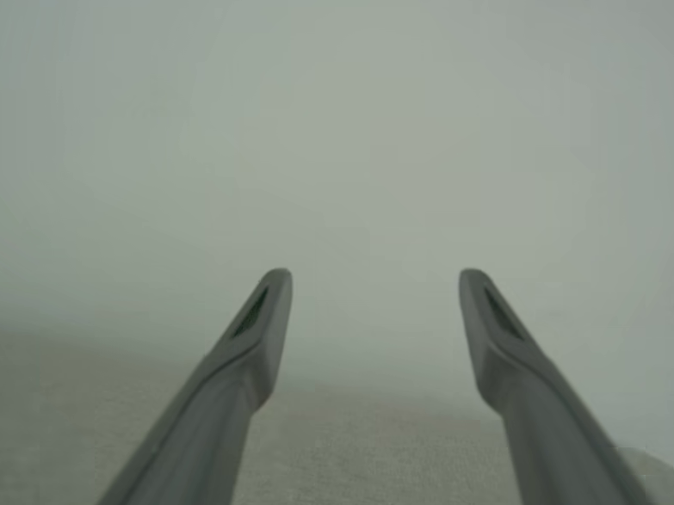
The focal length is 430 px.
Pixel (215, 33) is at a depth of 509 mm.
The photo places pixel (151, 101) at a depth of 540 mm.
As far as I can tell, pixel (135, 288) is 613 mm from the camera.
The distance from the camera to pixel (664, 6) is 434 mm.
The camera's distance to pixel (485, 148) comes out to 496 mm.
